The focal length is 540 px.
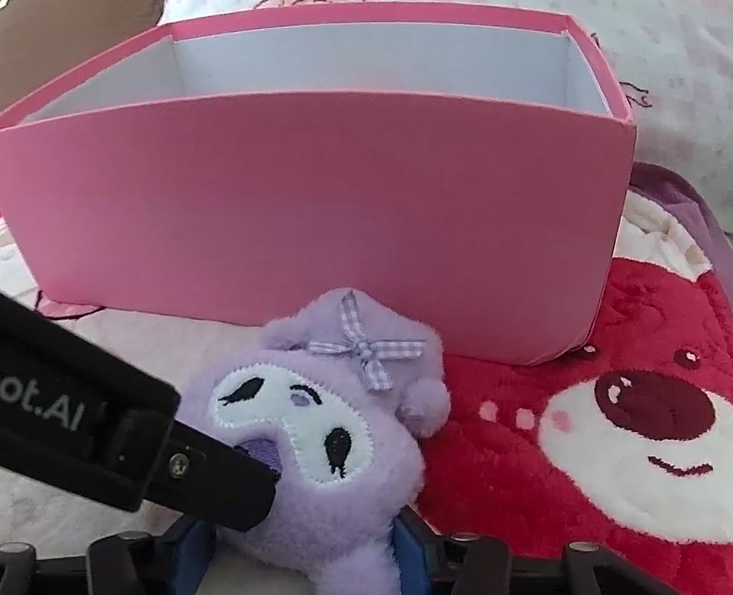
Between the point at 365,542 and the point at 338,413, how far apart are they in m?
0.031

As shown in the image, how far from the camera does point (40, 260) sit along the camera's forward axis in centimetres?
24.9

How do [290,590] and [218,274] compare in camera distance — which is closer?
[290,590]

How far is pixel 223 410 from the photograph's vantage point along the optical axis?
12.1cm

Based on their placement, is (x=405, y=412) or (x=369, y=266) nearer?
(x=405, y=412)

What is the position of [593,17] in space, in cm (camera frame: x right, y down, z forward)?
(17.5, -21.6, 34.0)

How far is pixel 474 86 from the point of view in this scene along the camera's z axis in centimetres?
34.9

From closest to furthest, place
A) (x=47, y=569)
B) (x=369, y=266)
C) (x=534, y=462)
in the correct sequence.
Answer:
(x=47, y=569), (x=534, y=462), (x=369, y=266)

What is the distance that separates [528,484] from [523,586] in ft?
0.267

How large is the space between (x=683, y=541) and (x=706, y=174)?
30.2 centimetres

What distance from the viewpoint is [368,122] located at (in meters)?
0.175

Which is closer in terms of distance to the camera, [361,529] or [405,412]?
[361,529]

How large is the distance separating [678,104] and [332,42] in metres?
0.251

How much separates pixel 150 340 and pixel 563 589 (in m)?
0.202

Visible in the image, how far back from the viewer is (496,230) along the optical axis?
189 millimetres

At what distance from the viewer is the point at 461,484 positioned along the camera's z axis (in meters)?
0.160

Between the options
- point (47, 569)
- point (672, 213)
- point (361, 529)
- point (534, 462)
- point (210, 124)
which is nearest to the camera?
point (47, 569)

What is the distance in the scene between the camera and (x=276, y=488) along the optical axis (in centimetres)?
10.9

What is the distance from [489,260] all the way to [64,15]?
0.545 m

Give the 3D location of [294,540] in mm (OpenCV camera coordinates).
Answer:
(-15, 51, 105)

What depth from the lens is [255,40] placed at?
0.356 meters

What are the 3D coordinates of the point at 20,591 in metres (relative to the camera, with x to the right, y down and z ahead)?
(-0.051, 0.042, 0.058)

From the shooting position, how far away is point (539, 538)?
14.2cm
